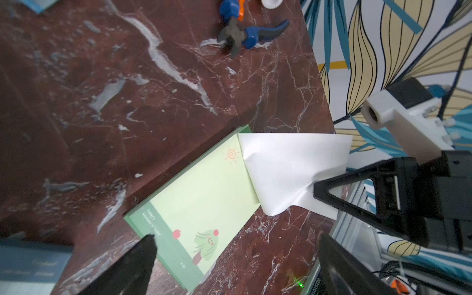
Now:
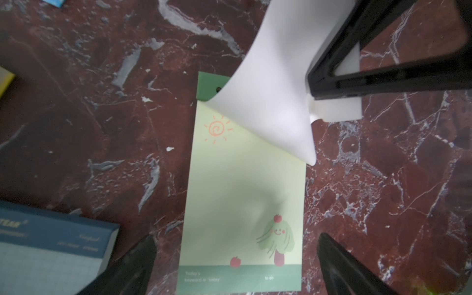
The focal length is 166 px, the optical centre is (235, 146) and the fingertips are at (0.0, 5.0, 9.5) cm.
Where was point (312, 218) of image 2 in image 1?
[239, 233]
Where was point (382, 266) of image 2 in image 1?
[273, 264]
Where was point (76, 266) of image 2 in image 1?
[22, 293]
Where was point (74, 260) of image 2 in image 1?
[20, 288]
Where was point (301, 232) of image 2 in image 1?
[225, 246]
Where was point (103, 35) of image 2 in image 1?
[87, 56]
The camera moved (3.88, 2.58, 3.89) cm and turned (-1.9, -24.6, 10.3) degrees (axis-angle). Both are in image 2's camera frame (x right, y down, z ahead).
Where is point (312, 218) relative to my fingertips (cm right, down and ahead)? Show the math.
Match in image 1: (239, 233)
Lens distortion: small, but non-square pixels can throw off triangulation
Depth ≈ 14.8 cm
Right of the camera ≈ 6.9 cm
Down from the camera ≈ 6.0 cm
Offset = (right, down, depth) − fingertips = (6.9, 6.0, 14.8) − (0.0, 5.0, 9.5) = (6.9, 1.0, 5.3) cm
Between the fingers? no
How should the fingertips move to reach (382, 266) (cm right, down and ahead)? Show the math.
Match in image 1: (273, 264)
Lens distortion: small
With the camera's turn undone = (273, 264) rotated by (1.9, 24.6, -10.3) degrees = (388, 267)
Shift in x = 388 − 382 = 6 px, too small to triangulate
Depth ≈ 15.8 cm
Right of the camera ≈ 14.1 cm
Down from the camera ≈ 10.8 cm
Offset = (right, down, depth) − fingertips = (14.1, 10.8, 15.8) − (0.0, 5.0, 9.5) = (14.1, 5.8, 6.3) cm
Between the fingers? no
